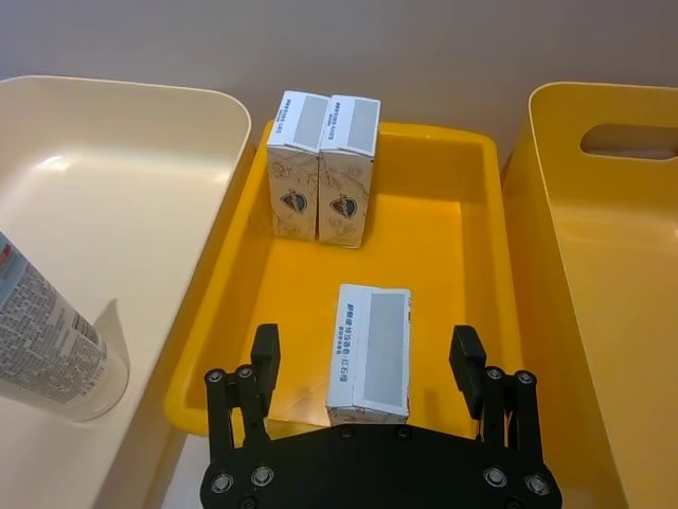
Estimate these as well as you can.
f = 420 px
(1) Is it more than 67 cm from the camera to the small yellow bin at (444, 244)? Answer in JSON.
Solution: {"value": false}
(2) Pick the nearer of point (220, 155) and point (533, 281). Answer in JSON.
Solution: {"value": "point (533, 281)"}
(3) between point (442, 439) and point (16, 106) which is further from camera
Answer in JSON.
Solution: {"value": "point (16, 106)"}
(4) checking depth order, point (73, 438) or point (28, 159) nearer the camera? Answer in JSON.
Solution: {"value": "point (73, 438)"}
(5) From the camera, how far is point (310, 240) in cm? Answer in JSON.
Solution: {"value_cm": 34.3}
(6) Work out how far the small yellow bin at (444, 244) is from point (310, 240). Use cm. Answer in JSON.
Solution: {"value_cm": 11.2}
